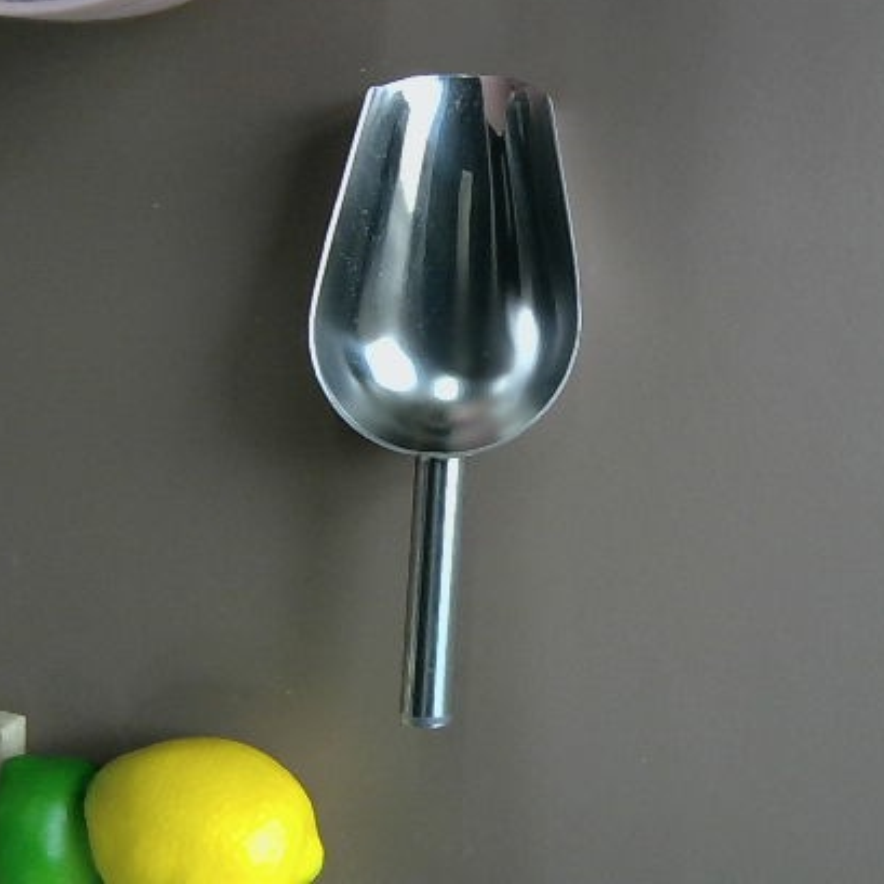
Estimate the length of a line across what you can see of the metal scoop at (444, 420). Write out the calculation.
Actual size ≈ 23.7 cm
Opposite edges: (444, 76), (444, 725)
Apparent size = 725 - 76 = 649 px
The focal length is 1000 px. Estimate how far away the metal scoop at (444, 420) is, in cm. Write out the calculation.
Depth = focal length · actual size / apparent size = 1000 · 23.7 / 649 = 36.5 cm
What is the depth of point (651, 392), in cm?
39.4
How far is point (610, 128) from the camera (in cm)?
38.8
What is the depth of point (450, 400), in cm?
37.3
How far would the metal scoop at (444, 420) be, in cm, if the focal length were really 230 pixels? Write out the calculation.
Depth = focal length · actual size / apparent size = 230 · 23.7 / 649 = 8.4 cm
